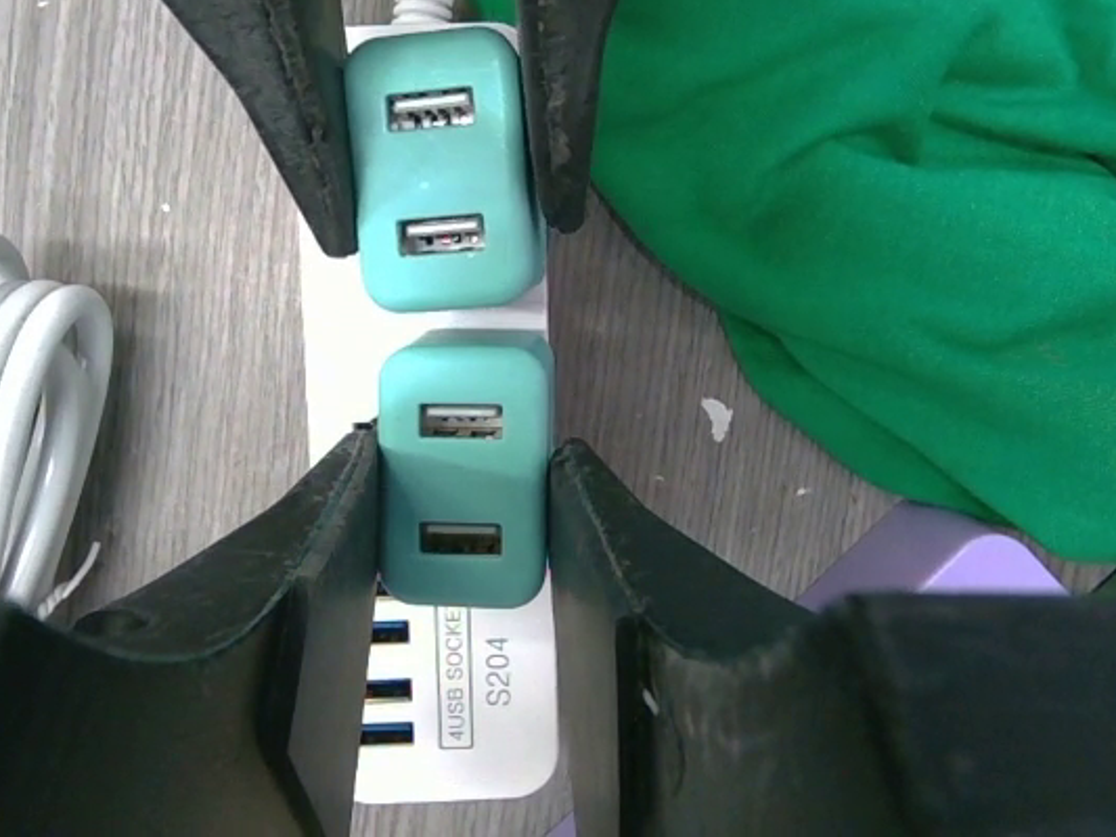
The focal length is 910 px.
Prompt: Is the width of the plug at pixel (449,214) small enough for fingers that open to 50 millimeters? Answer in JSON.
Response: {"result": true}

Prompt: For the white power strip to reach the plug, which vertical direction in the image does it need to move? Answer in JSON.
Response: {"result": "up"}

